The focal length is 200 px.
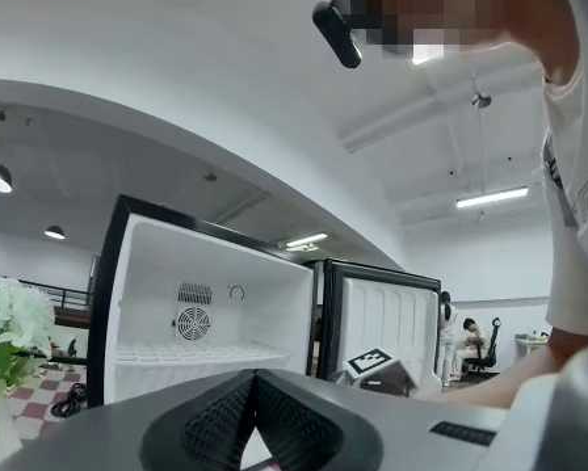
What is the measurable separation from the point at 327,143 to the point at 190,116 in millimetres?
1776

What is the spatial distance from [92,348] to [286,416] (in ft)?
0.739

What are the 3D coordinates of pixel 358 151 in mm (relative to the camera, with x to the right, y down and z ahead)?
(977, -1255, 2942)

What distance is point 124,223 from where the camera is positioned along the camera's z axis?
188 millimetres

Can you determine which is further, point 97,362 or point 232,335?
point 232,335

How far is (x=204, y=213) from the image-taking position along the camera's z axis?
3.652 m

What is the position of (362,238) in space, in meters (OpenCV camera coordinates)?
(0.960, 0.021, 2.785)

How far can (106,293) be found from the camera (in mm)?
153

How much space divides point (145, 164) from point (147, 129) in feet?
5.568

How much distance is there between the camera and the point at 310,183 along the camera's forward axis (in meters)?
2.019

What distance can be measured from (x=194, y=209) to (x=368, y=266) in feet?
12.091

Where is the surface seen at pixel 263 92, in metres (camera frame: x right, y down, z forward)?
(-0.253, -1.460, 1.842)

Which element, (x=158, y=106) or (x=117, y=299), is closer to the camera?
(x=117, y=299)

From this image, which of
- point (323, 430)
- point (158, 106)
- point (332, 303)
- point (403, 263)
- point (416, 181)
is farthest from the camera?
point (403, 263)

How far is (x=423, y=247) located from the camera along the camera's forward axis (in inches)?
161.90

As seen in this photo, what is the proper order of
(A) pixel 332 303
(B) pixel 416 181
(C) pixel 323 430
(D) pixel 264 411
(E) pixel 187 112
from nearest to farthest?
1. (C) pixel 323 430
2. (D) pixel 264 411
3. (A) pixel 332 303
4. (E) pixel 187 112
5. (B) pixel 416 181

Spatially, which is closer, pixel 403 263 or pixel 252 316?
pixel 252 316

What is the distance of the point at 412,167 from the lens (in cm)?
313.0

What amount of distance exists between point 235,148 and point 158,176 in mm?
1986

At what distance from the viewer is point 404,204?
3.984 m

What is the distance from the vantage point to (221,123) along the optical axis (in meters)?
1.354

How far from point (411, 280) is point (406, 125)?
2.693m

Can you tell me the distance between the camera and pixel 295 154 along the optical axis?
1.964 m
